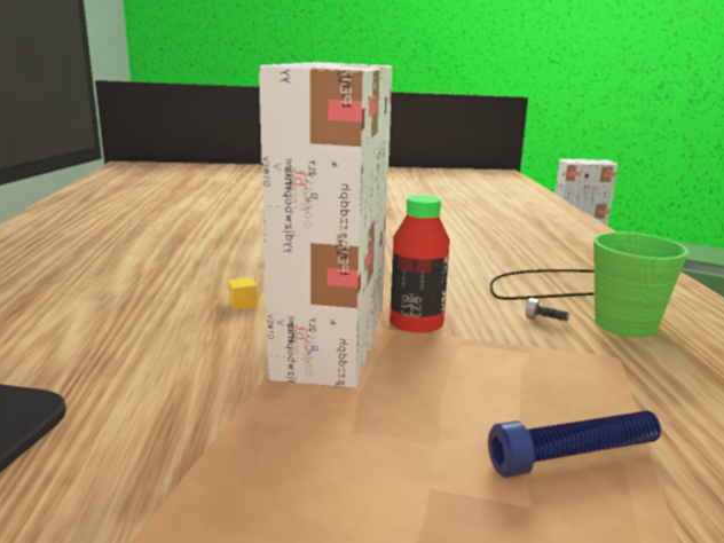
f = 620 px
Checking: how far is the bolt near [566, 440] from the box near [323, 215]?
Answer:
206 millimeters.
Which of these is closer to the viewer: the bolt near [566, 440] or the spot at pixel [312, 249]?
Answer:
The bolt near [566, 440].
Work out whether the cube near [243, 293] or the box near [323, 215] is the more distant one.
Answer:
The cube.
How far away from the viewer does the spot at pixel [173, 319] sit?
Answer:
563 millimeters.
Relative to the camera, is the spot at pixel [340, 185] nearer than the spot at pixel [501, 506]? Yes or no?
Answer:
No.
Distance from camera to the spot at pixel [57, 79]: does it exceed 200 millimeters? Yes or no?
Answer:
Yes.
